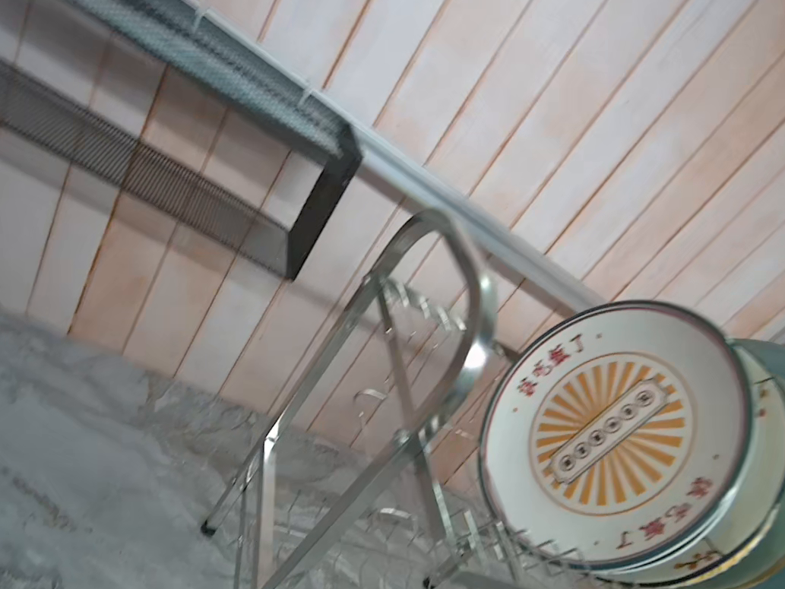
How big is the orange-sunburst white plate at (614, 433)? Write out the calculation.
Real size ~ 18.7 cm
Opposite edges: (578, 562), (656, 303)
Size in pixels = sqrt((656 - 578)**2 + (562 - 303)**2) = 270 px
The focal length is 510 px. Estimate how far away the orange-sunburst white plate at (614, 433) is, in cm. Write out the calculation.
Distance = focal length * real size / size in pixels = 510 * 18.7 / 270 = 35.3 cm
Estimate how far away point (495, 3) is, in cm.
52.1
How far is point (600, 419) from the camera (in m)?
0.390
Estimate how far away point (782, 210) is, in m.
0.690
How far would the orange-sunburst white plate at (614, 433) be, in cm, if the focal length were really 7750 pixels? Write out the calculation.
Distance = focal length * real size / size in pixels = 7750 * 18.7 / 270 = 536.8 cm
